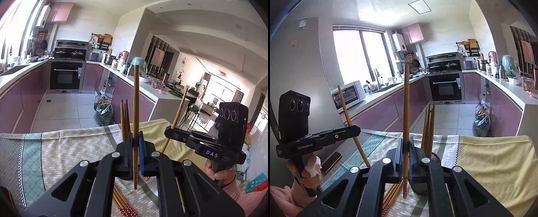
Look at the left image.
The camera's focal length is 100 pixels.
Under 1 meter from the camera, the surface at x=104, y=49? No.
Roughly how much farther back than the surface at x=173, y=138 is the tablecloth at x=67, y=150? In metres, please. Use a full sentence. With the surface at x=173, y=138 set to zero depth, the tablecloth at x=67, y=150 sits at 0.1 meters.
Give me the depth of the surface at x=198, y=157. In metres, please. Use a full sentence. From where the picture was taken, the surface at x=198, y=157 is about 0.4 meters away.
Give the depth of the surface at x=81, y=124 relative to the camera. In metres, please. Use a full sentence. Judging by eye, the surface at x=81, y=124 is 1.4 meters from the camera.
